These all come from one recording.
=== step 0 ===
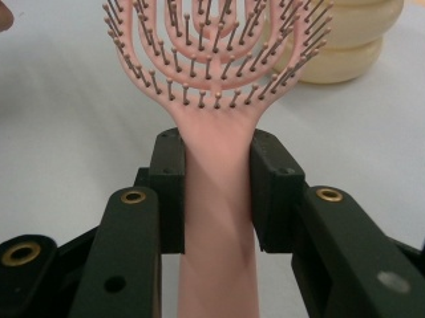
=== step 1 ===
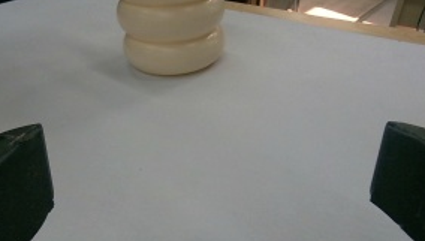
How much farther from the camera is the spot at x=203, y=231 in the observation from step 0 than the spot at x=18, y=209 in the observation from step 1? 0.024 meters
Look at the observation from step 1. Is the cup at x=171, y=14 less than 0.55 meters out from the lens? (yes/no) Yes
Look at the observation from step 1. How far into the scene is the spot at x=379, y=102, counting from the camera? 0.267 meters
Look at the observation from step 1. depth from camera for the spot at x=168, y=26 0.281 meters
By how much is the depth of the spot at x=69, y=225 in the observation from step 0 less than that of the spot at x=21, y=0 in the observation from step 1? 0.415 meters
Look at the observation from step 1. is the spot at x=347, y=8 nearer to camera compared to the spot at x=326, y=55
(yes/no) No
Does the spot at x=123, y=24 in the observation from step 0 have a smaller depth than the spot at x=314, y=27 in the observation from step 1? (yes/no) Yes
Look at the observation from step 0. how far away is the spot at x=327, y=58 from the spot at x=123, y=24 0.185 meters
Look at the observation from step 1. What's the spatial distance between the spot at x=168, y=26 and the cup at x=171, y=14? 0.010 meters
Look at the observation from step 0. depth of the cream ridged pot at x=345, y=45 0.221 meters
